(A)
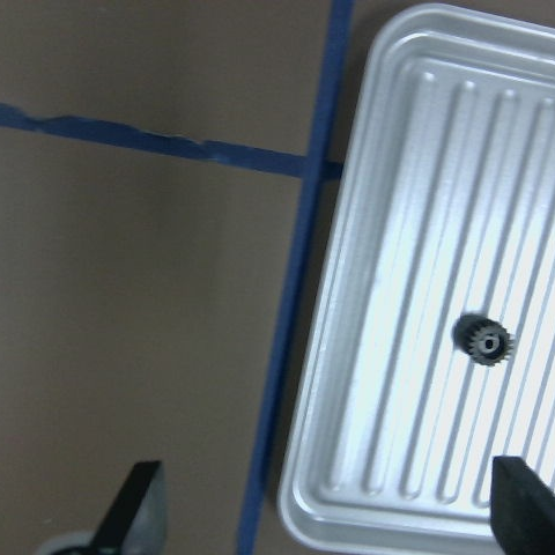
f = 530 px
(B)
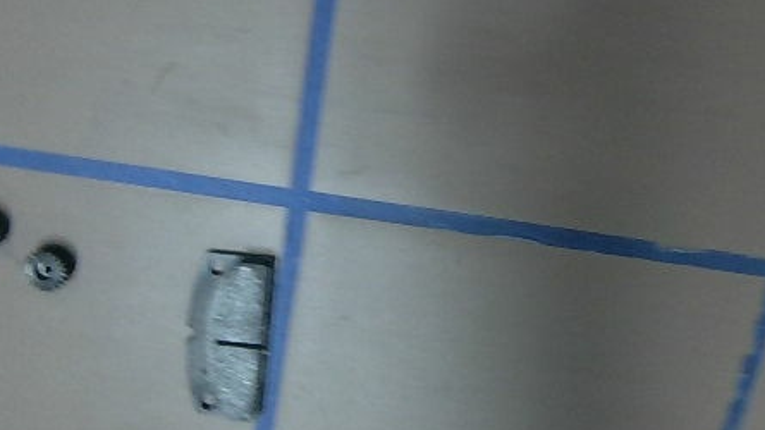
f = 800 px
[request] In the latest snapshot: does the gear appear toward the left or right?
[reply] left
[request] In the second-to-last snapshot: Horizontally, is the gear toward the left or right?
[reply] right
